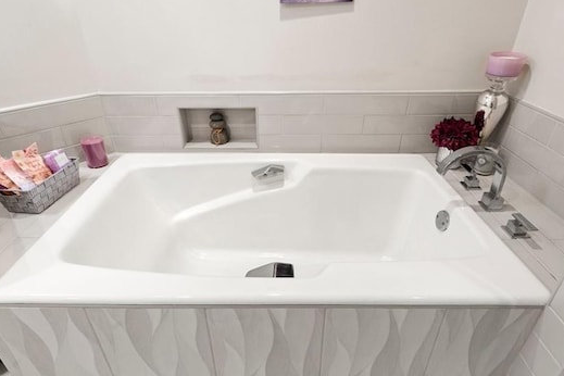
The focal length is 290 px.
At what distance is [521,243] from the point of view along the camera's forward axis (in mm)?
903

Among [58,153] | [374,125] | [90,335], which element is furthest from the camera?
[374,125]

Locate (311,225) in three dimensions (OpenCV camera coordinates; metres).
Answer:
(0.14, 0.18, 1.43)

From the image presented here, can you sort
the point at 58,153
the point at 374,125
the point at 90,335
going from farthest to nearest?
1. the point at 374,125
2. the point at 58,153
3. the point at 90,335

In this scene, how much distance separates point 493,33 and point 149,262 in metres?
1.70

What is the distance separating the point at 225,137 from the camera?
1.45m

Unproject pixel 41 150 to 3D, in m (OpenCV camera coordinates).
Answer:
(-1.00, -0.16, 1.23)

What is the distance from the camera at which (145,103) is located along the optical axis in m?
1.33

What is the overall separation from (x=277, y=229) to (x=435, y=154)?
2.78ft

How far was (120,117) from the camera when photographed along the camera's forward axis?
1367mm

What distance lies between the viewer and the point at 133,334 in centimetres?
83

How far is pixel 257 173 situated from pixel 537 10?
1.25 metres

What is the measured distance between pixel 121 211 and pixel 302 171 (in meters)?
0.78

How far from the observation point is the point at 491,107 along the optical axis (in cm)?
116

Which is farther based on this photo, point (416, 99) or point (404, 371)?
point (416, 99)

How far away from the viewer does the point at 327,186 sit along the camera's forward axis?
137 cm

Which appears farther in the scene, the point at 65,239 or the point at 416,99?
the point at 416,99

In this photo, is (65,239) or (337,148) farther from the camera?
(337,148)

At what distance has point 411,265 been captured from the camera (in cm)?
84

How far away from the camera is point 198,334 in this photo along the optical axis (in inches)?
32.7

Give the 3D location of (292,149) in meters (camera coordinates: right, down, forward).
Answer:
(0.05, -0.19, 1.43)

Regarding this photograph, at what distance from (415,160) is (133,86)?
1333 millimetres

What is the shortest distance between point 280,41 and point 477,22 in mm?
792
